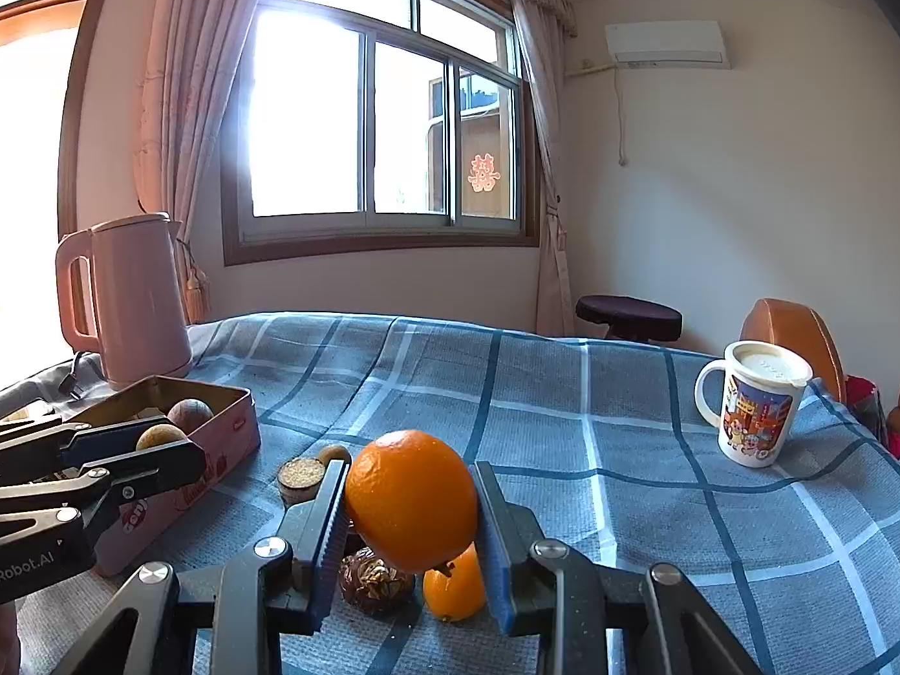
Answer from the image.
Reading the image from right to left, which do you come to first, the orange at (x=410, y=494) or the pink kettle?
The orange
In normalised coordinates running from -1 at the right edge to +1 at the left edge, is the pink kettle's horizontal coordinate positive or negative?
Positive
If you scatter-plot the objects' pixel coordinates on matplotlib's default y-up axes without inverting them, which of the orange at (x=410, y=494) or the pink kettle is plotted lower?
The pink kettle
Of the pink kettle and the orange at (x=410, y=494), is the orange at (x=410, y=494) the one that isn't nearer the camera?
No
